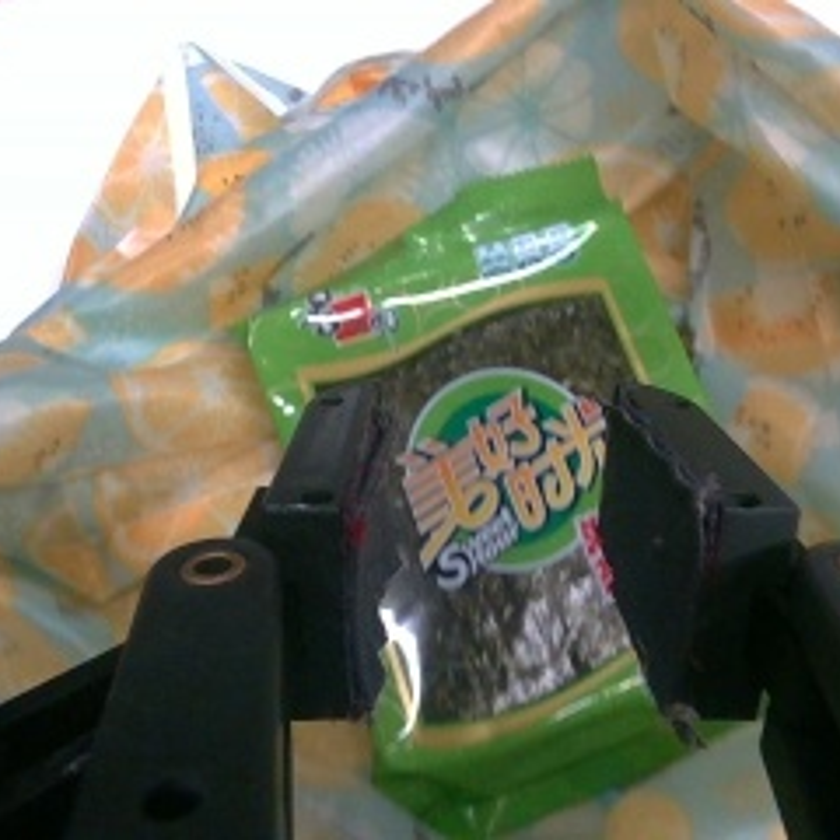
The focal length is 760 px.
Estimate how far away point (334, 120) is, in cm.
19.4
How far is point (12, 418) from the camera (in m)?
0.163
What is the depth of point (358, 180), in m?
0.199
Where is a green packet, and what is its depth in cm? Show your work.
Pixel: (502, 316)
Endpoints: (432, 219), (598, 794)
Size in pixels = √((598 - 432)² + (794 - 219)²) = 598 px
True size ≈ 15.5 cm
Depth = focal length · true size / size in pixels = 760 · 15.5 / 598 = 19.7 cm
